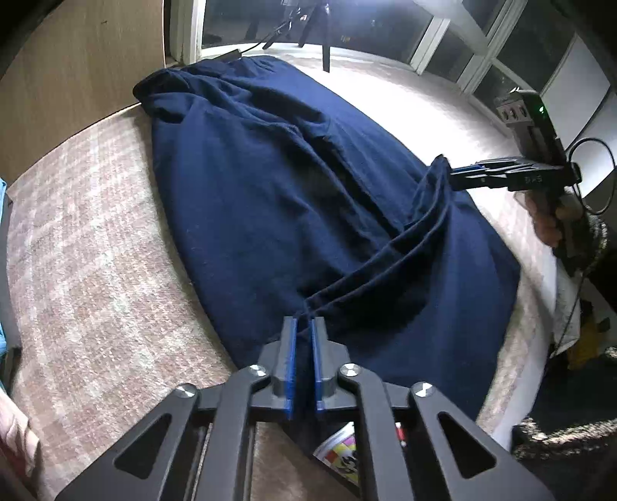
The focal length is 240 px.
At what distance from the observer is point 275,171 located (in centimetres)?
17.4

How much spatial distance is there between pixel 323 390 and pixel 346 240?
0.110 meters

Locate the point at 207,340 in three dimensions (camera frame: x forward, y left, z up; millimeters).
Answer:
(130, 60, -49)

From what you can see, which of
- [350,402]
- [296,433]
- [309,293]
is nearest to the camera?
[350,402]

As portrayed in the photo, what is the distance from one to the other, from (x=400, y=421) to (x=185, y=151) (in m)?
0.223

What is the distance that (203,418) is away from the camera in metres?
0.060

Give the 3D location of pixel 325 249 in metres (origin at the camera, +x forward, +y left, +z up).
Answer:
(0.153, -0.012, 0.007)

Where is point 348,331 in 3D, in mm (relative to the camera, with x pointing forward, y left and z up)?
(138, -25, -44)

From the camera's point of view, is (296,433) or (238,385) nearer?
(238,385)

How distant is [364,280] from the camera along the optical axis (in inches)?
5.70

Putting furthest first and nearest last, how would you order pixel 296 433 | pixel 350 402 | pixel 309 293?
pixel 309 293 → pixel 296 433 → pixel 350 402

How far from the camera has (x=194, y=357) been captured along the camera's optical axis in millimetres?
124

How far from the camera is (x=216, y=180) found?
6.44 inches

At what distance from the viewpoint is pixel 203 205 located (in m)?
0.152

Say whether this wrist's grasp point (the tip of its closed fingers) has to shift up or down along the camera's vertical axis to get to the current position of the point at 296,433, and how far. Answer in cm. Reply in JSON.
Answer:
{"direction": "down", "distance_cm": 5.9}

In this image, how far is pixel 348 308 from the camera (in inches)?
5.42

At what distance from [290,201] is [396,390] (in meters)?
0.136

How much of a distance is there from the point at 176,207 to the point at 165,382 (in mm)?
117

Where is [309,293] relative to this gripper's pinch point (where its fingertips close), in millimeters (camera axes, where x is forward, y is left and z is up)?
(11, -2, 15)

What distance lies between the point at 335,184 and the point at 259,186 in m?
0.057

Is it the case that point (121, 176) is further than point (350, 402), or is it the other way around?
point (121, 176)

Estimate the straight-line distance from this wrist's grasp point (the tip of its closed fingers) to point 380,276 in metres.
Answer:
0.053

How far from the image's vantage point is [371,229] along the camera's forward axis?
16.7 cm

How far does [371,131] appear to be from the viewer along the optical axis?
0.780 feet

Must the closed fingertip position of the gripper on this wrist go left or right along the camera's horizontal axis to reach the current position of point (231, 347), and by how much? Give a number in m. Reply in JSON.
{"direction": "left", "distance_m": 0.042}

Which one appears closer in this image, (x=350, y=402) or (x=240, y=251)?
(x=350, y=402)

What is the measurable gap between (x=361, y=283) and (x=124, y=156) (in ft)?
0.835
